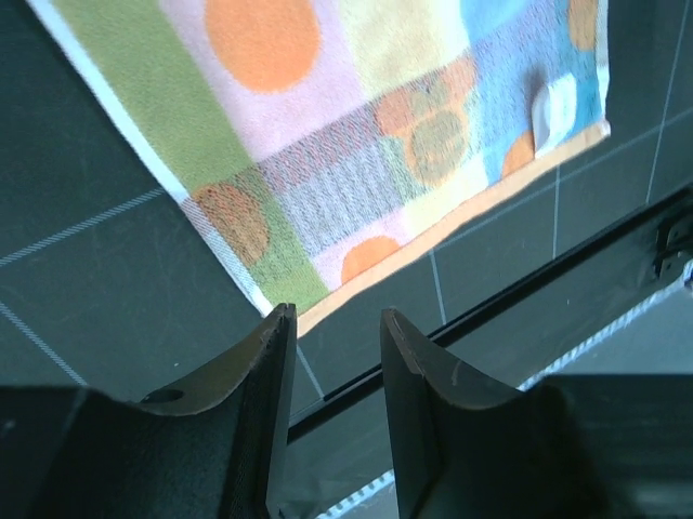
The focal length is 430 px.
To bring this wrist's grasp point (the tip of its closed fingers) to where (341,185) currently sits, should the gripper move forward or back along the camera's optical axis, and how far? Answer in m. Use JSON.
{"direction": "forward", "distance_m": 0.066}

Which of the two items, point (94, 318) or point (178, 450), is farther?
point (94, 318)

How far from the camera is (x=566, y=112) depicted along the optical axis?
0.25 meters

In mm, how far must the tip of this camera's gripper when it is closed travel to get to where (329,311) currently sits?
103

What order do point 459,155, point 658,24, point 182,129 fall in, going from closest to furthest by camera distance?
point 182,129, point 459,155, point 658,24

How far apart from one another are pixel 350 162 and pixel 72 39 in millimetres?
120

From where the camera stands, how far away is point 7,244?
17.1 cm

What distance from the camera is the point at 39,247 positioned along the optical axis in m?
0.18

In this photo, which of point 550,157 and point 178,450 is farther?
point 550,157

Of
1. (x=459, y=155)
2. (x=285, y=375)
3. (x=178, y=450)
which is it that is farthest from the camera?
(x=459, y=155)

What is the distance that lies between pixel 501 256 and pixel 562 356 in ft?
0.58

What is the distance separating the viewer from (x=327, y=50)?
0.18 m

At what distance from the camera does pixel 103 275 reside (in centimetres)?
19.3

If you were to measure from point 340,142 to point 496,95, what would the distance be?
9.4 cm

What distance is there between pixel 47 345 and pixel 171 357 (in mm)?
57

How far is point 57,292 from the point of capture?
0.19 meters

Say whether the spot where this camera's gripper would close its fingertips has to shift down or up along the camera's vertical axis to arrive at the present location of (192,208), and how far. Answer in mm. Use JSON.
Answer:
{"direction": "up", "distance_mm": 42}

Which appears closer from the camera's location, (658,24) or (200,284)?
(200,284)

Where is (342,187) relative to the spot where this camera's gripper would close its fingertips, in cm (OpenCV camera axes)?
(0.1, -5.6, 6.7)

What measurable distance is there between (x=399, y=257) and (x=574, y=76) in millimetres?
147

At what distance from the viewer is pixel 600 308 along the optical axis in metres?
0.41

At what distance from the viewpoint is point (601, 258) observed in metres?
0.37

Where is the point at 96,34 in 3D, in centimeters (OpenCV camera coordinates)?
(-8.7, -7.9, 14.5)

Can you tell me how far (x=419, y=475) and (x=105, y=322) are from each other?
183 mm

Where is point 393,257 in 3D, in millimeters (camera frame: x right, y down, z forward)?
(27, -2, 253)

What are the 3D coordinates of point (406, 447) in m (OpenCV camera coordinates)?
(0.012, 0.039, 0.089)

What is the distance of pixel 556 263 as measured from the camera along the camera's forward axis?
34.6cm
